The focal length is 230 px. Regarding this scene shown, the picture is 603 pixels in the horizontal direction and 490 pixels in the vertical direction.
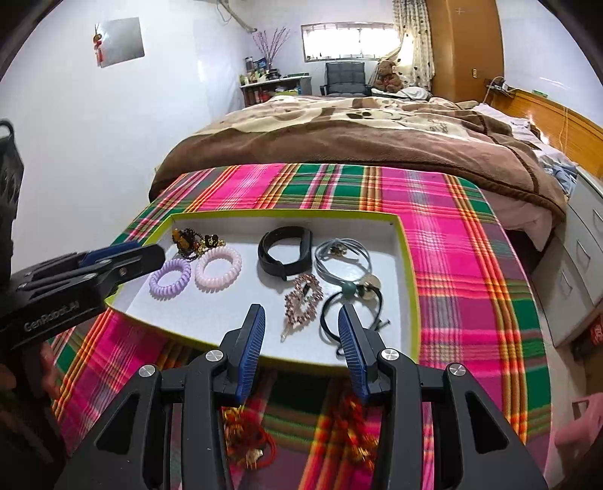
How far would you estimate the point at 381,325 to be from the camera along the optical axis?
16.5cm

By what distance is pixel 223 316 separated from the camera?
18.9 centimetres

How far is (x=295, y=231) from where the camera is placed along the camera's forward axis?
0.24m

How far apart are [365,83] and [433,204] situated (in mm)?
2627

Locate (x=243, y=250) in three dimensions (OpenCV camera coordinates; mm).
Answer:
(-61, -3, 249)

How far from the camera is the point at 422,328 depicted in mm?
160

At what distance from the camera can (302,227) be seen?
9.49 inches

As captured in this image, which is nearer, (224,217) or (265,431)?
(265,431)

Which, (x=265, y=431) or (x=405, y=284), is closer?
(x=265, y=431)

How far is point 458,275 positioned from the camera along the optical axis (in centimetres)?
18.9

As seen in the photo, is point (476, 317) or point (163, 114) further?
point (163, 114)

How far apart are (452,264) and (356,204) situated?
0.14 meters

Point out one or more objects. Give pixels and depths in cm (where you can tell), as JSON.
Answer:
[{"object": "black hair tie", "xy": [323, 318]}, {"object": "plaid blanket", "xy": [464, 264], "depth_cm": 19.8}, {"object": "rhinestone clip", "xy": [303, 302], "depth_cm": 19.0}]

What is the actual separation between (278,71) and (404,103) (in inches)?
79.17

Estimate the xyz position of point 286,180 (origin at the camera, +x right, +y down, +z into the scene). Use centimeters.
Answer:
(-2.2, -11.8, 36.5)

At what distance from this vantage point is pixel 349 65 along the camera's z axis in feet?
6.46

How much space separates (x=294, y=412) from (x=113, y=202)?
5.213 ft

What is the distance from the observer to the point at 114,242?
0.30m
